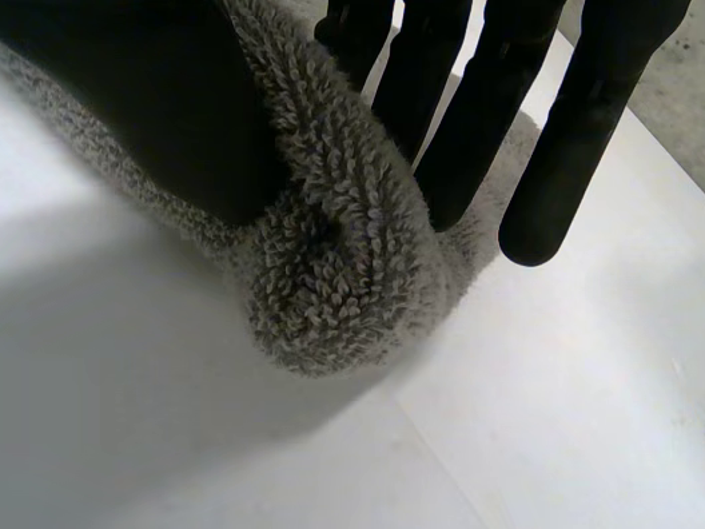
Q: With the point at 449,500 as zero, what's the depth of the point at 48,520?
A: Around -5 centimeters
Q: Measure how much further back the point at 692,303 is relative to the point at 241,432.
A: Around 21 centimeters
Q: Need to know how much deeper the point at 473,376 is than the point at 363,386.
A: Around 3 centimeters
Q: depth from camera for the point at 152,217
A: Around 15 centimeters
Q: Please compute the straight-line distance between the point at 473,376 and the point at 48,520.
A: Around 13 centimeters
